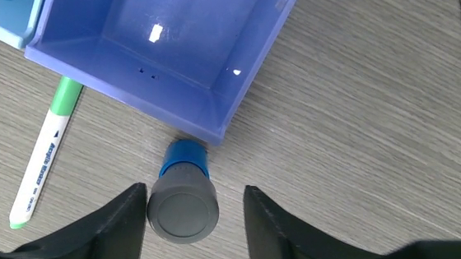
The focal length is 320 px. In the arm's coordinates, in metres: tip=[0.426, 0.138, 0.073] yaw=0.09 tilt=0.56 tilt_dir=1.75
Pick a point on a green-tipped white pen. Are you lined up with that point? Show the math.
Green-tipped white pen: pixel (69, 89)
Where the gripper would land: (193, 191)
Error right in the picture: about -0.075 m
Error up in the picture: about 0.040 m
Picture right, in the arm's axes = (cos(yaw), sin(yaw)) = (cos(0.09), sin(0.09)) = (0.996, 0.090)
Picture up, in the arm's axes = (-sin(yaw), cos(yaw)) = (-0.090, 0.996)
Move = error right * picture right + error up * picture up = -0.075 * (0.996, 0.090) + 0.040 * (-0.090, 0.996) = (-0.078, 0.033) m
New position = tip + move = (0.426, 0.138) + (-0.078, 0.033) = (0.348, 0.171) m
Length of the move = sqrt((-0.078)^2 + 0.033^2) = 0.085 m
Lined up (within 0.02 m)? 0.085 >= 0.02, so no
